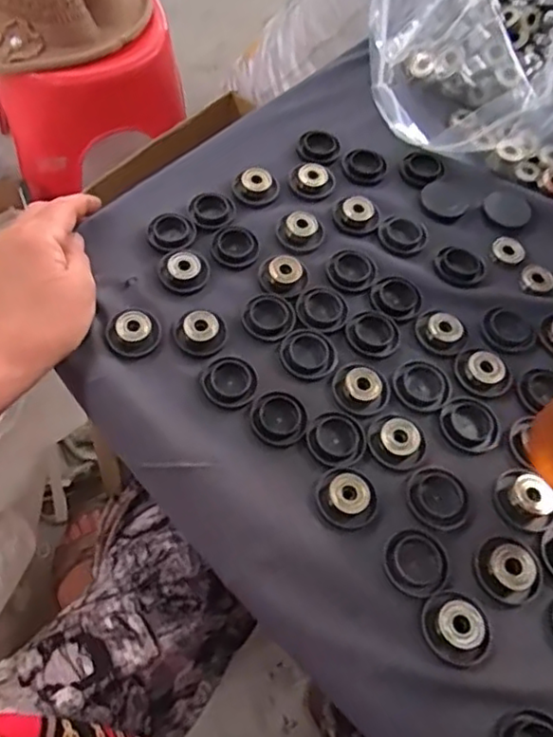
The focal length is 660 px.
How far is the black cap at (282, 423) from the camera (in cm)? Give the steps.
Endpoints: (250, 420), (306, 420)
Physical size ≈ 3.2 cm
Apparent size = 306 - 250 = 56 px
Depth = focal length · physical size / apparent size = 660 · 3.2 / 56 = 37.7 cm
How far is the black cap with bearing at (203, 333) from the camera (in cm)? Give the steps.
Endpoints: (174, 333), (225, 333)
Physical size ≈ 3.2 cm
Apparent size = 225 - 174 = 51 px
Depth = focal length · physical size / apparent size = 660 · 3.2 / 51 = 41.4 cm
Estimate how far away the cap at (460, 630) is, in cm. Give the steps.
Endpoints: (455, 594), (456, 669)
Physical size ≈ 3.7 cm
Apparent size = √((456 - 455)² + (669 - 594)²) = 75 px
Depth = focal length · physical size / apparent size = 660 · 3.7 / 75 = 32.6 cm
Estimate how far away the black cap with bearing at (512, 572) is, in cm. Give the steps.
Endpoints: (507, 538), (507, 606)
Physical size ≈ 3.5 cm
Apparent size = 606 - 538 = 68 px
Depth = focal length · physical size / apparent size = 660 · 3.5 / 68 = 34.0 cm
